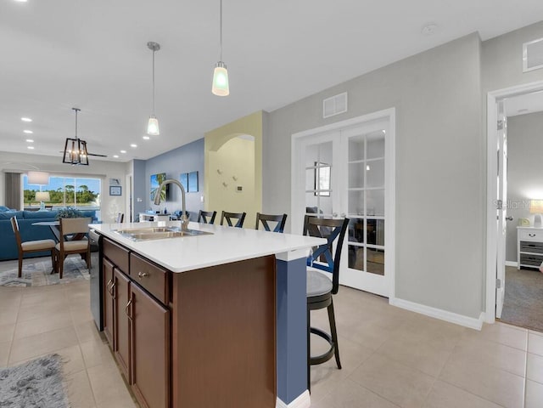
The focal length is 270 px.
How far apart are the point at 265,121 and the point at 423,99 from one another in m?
2.37

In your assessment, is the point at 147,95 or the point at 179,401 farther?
the point at 147,95

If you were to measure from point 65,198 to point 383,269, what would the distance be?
10900 millimetres

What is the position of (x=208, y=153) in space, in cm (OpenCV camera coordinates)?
(-134, -107, 574)

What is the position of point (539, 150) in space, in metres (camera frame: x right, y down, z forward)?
(4.20, -0.83, 4.25)

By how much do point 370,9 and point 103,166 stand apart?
33.2 ft

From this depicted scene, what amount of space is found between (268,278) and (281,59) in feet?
7.99

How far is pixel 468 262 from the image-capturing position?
2.37 m

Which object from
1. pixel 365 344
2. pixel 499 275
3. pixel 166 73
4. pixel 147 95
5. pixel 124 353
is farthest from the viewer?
pixel 147 95

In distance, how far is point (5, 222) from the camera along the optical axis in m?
4.61

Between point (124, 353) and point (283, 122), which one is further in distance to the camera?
point (283, 122)

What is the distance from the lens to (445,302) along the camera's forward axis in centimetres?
250

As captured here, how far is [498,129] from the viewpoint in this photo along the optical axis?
2.52 m

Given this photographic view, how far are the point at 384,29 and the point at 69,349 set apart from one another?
3584 millimetres

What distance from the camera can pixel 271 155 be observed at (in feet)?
14.2

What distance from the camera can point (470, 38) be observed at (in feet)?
7.75

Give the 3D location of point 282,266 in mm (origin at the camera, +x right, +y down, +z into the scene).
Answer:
(56, 307, 1334)

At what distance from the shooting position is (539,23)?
2.21 m

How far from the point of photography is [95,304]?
222cm

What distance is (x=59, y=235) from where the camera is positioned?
396 centimetres

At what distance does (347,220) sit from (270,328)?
75 centimetres

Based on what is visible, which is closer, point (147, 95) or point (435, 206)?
point (435, 206)

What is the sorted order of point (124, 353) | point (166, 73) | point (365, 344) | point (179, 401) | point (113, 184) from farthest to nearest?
point (113, 184), point (166, 73), point (365, 344), point (124, 353), point (179, 401)
